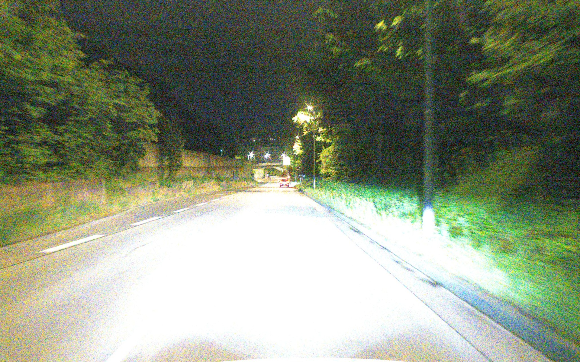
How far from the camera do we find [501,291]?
574 centimetres

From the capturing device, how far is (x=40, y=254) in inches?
382

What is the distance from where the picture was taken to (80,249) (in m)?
10.5

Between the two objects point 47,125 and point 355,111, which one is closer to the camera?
point 47,125

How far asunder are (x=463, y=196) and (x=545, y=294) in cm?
788

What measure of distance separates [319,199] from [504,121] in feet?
63.2

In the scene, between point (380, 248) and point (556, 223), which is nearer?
point (556, 223)

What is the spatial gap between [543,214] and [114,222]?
13.1 meters

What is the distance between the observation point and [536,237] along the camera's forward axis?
330 inches

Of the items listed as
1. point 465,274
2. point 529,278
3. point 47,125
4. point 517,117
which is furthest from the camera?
point 47,125

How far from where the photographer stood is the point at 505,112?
1339cm

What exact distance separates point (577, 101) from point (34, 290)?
29.4 ft

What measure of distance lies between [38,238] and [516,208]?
10585mm

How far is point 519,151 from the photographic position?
12712mm

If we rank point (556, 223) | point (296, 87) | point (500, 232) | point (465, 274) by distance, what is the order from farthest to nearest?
point (296, 87) > point (500, 232) > point (556, 223) > point (465, 274)

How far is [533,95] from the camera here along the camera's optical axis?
11252mm

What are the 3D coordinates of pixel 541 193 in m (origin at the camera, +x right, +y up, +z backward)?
(4.89, -0.29, -9.66)

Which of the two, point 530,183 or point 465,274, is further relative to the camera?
point 530,183

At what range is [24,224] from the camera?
1109cm

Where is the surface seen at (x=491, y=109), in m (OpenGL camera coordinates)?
(5.78, 1.92, -14.32)

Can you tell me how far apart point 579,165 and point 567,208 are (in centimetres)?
109

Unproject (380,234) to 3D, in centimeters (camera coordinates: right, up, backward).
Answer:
(218, -137, -1245)

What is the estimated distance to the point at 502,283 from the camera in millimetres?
5938
